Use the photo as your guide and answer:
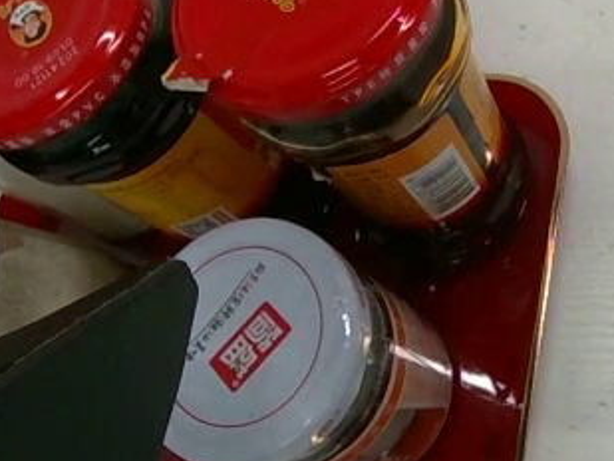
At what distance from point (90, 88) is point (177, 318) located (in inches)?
2.88

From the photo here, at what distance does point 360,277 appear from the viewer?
8.07 inches

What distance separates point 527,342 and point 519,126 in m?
0.08

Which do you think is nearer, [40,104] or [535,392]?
[40,104]

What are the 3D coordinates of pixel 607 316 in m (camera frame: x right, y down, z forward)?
(0.101, 0.030, 0.254)

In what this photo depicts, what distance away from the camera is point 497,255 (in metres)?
0.27

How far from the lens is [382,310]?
0.21m

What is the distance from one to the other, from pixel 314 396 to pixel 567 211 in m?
0.13

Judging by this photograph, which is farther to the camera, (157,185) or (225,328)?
(157,185)

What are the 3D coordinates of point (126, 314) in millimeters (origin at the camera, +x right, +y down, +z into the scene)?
(-27, 13, 126)

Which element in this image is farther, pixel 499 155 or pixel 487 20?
pixel 487 20

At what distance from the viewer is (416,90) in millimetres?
178

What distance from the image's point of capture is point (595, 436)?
24.5 cm

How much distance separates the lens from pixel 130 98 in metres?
0.20

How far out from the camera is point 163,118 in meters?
0.22

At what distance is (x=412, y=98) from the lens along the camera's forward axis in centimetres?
17.9

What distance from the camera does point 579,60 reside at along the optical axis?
28.8cm

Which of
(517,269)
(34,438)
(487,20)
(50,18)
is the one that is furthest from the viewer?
(487,20)

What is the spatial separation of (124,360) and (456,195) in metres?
0.13

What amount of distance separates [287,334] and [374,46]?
73mm

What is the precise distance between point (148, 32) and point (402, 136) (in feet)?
0.22

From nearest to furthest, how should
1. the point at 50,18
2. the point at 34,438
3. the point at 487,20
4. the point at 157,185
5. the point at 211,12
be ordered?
1. the point at 34,438
2. the point at 211,12
3. the point at 50,18
4. the point at 157,185
5. the point at 487,20

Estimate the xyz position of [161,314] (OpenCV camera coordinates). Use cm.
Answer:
(-2.4, 1.4, 13.9)
